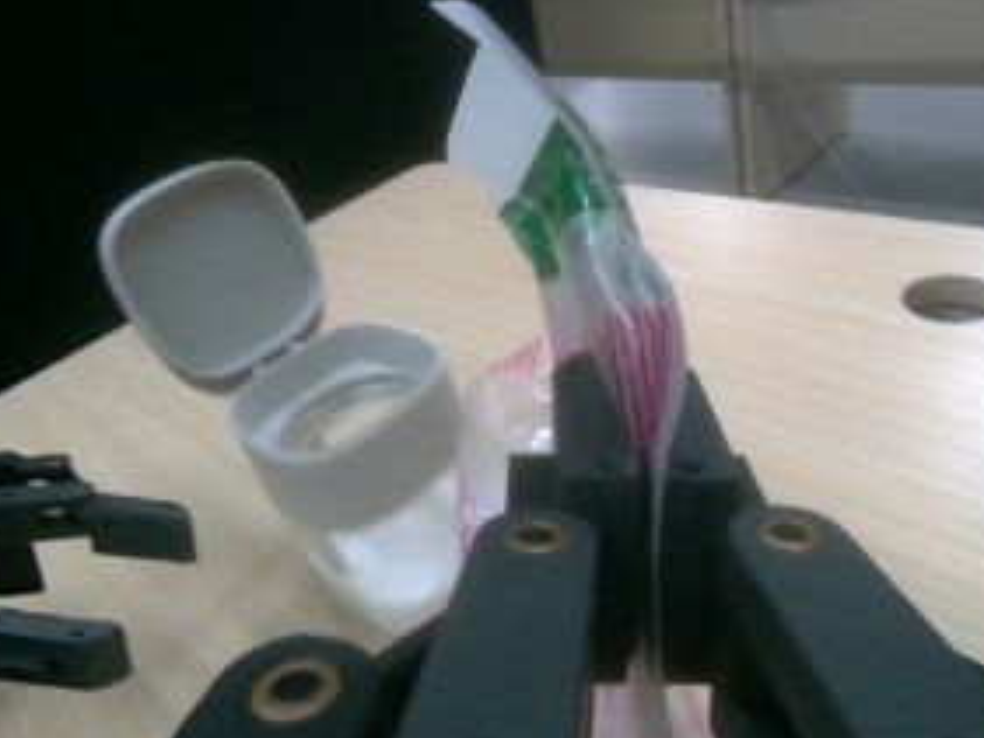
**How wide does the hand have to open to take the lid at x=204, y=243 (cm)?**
approximately 7.6 cm

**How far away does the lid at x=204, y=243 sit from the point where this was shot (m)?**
approximately 0.284 m

